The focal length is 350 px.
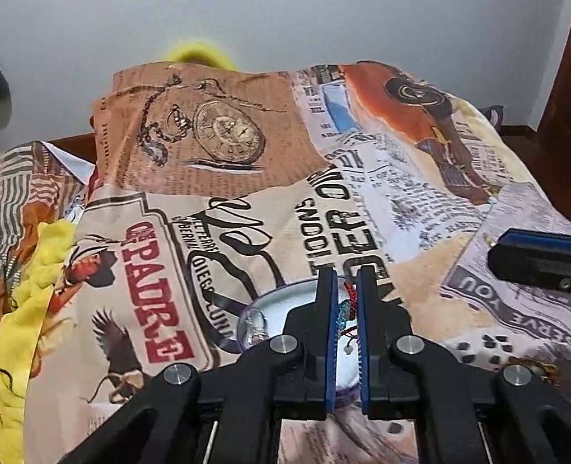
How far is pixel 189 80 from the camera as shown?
0.576m

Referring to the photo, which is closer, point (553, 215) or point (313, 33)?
point (553, 215)

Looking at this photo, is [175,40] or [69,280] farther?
[175,40]

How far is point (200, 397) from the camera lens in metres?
0.071

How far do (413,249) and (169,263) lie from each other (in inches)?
9.20

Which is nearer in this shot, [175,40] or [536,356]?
[536,356]

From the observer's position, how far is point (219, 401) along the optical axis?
7.1 cm

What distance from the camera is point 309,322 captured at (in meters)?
0.094

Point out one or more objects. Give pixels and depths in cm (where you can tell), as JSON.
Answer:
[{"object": "red string bracelet", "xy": [346, 306]}, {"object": "bed", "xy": [460, 188], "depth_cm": 44.0}]

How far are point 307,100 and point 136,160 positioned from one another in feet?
1.336

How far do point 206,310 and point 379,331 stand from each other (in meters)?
0.217

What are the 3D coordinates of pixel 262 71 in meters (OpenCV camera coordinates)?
(-0.116, -0.660, 1.323)

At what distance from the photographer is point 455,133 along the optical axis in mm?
611

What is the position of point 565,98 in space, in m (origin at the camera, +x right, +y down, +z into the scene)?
(1.678, -0.784, 1.453)

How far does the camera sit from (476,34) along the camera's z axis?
1339 mm

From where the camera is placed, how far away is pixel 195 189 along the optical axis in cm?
47.6

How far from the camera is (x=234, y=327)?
273 mm

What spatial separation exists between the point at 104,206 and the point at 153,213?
0.071m
